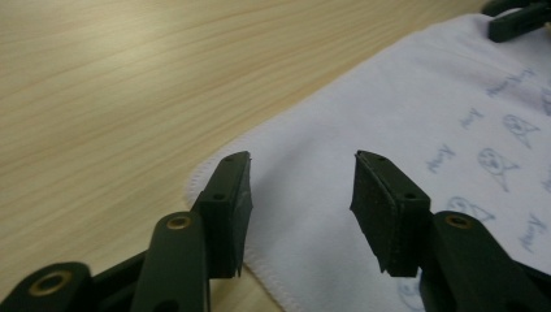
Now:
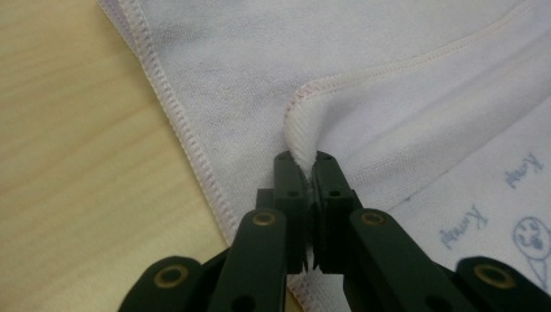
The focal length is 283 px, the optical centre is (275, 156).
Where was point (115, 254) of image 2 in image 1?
[48, 155]
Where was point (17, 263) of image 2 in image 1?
out of view
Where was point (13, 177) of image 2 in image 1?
out of view
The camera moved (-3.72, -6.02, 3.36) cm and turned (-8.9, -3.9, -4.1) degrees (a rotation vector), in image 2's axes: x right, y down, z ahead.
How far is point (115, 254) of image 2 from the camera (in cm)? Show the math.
Match in image 1: (48, 155)
Lens distortion: small
With the camera's turn undone = (48, 155) rotated by (8.9, 3.9, 4.1) degrees = (77, 97)
Shift in y = 97 - 254 = -157 px
Pixels from centre = 97 - 156 = -59 px
Depth = (focal length * move down - pixels from centre * move ahead) / shift = (283 * (-6.02) - (-59) * 3.36) / (-157) = (-1703.66 - (-198.24)) / (-157) = -1505.42 / (-157) = 9.6 cm
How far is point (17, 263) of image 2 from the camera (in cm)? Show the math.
Match in image 1: out of view, so can't triangulate
Estimated depth ≈ 9.0 cm
